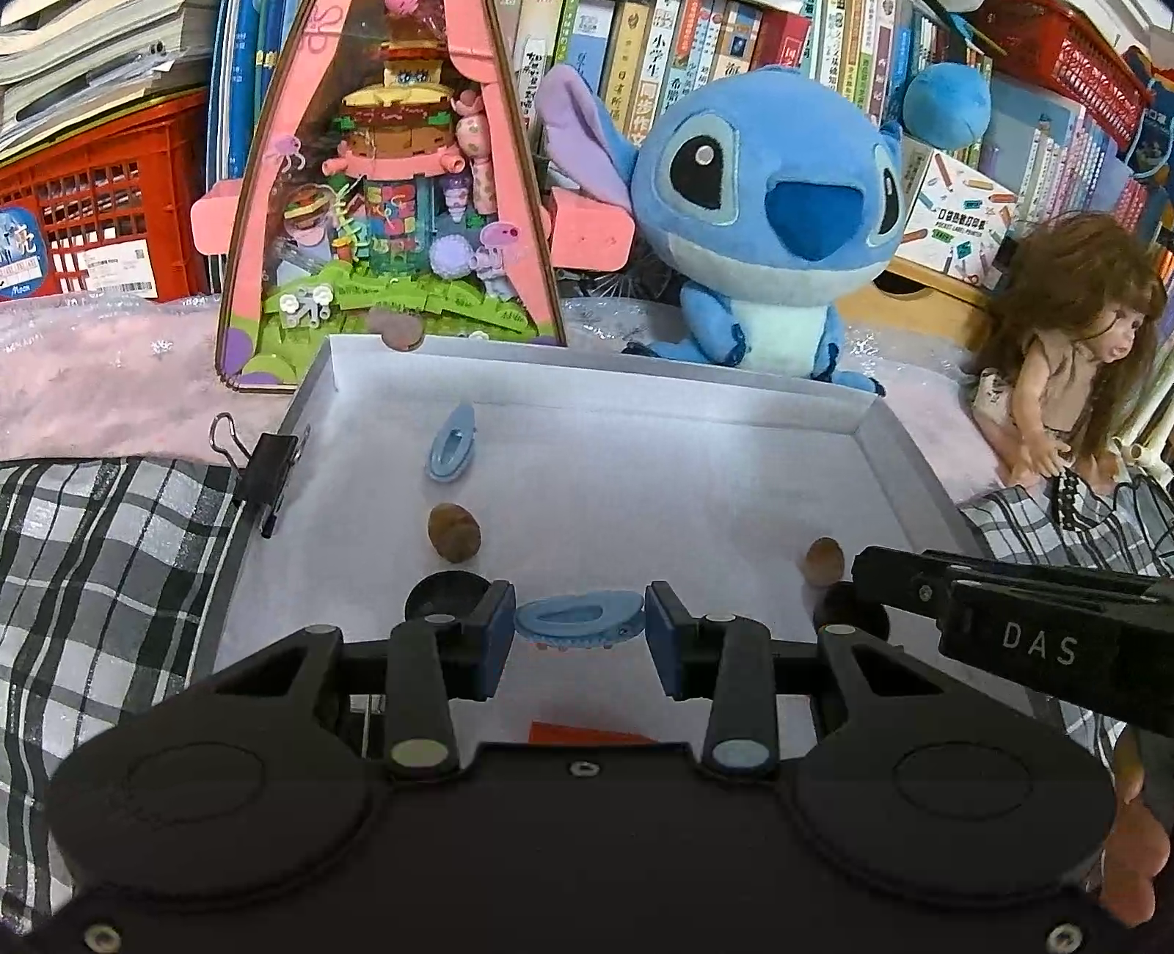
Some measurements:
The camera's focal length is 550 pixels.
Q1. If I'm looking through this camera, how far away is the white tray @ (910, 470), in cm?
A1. 25.5 cm

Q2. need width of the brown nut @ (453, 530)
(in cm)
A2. 1.8 cm

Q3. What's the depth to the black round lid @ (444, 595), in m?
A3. 0.174 m

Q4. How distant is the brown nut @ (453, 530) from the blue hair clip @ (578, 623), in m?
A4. 0.066 m

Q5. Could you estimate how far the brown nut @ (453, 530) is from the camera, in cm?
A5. 18.6 cm

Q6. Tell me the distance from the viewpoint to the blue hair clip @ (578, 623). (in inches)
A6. 5.5 in

